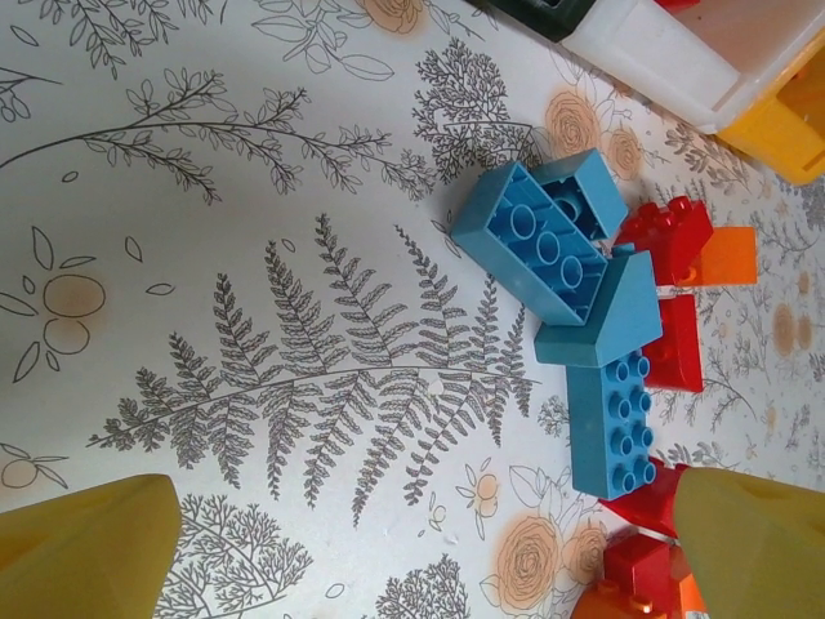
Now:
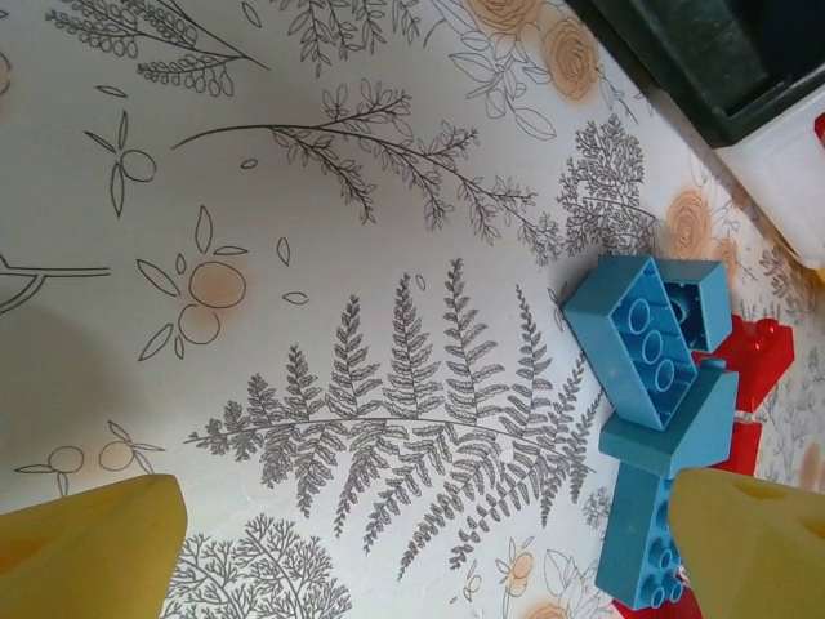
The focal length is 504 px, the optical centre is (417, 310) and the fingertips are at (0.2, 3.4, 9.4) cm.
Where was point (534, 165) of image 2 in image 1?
[379, 107]
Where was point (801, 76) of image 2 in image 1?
out of view
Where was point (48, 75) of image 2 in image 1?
out of view
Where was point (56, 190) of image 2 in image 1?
out of view
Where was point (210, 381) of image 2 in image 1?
[95, 385]
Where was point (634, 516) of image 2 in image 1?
[589, 414]
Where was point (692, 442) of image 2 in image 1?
[615, 328]
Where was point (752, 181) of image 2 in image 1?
[608, 63]
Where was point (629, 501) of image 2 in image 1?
[581, 401]
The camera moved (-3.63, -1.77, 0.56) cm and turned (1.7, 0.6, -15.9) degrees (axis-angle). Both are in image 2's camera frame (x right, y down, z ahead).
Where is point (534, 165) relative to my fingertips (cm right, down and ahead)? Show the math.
Same point in image 1: (379, 107)
Lens distortion: small
Corrected for the turn = (379, 107) rotated by (-1.7, -0.6, 15.9) degrees = (429, 121)
Shift in x = 429 - 534 = -105 px
Pixels from centre = 429 - 417 = 12 px
Depth = (focal length × move right - pixels from centre × move ahead) / shift = (504 × (-3.63) - 12 × 0.56) / (-105) = (-1829.52 - 6.72) / (-105) = -1836.24 / (-105) = 17.5 cm
Right of the camera = (x - centre x) × depth / focal length = (534 - 417) × 17.5 / 504 = 4.1 cm
Down from the camera = (y - centre y) × depth / focal length = (165 - 310) × 17.5 / 504 = -5.0 cm
From the fingertips = (right, down, depth) - fingertips = (4.1, -5.0, 17.5) - (0.2, 3.4, 9.4) = (3.9, -8.4, 8.1) cm
Would the fingertips close on that exact spot? no
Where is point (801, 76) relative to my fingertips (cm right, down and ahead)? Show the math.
Same point in image 1: out of view, so can't triangulate
Depth by eye ≈ 17.0 cm
Right of the camera ≈ 13.1 cm
Down from the camera ≈ -8.0 cm
From the fingertips = (right, down, depth) - fingertips = (13.1, -8.0, 17.0) - (0.2, 3.4, 9.4) = (12.9, -11.4, 7.6) cm
Would the fingertips close on that exact spot? no
